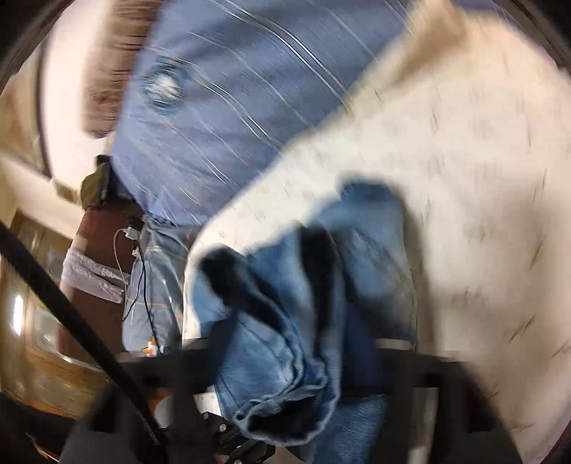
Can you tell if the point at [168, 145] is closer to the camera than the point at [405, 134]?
no
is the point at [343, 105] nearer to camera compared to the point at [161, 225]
yes
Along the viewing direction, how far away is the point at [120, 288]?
80.6 centimetres
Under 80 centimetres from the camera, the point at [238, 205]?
yes
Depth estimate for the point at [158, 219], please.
69.0 centimetres
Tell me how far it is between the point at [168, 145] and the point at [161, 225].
34.8 centimetres
